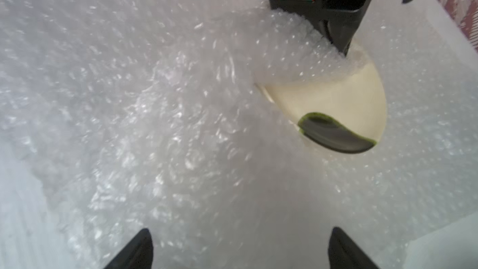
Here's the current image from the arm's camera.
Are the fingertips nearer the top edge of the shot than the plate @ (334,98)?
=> no
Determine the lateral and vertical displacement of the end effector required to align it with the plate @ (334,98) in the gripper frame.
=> right 8.5 cm, up 0.1 cm
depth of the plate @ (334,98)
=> 21.4 cm
